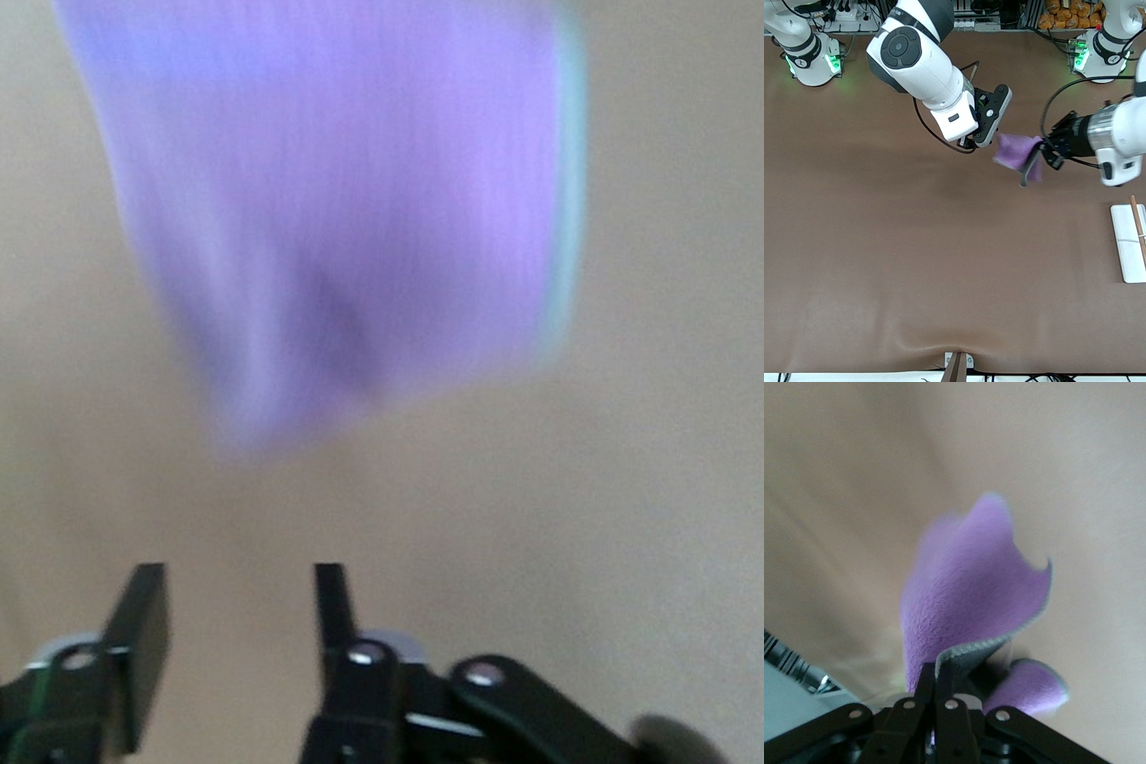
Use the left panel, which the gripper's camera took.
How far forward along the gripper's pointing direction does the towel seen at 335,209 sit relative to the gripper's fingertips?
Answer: 129 mm along the approach axis.
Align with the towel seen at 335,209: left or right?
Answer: Right, no doubt.
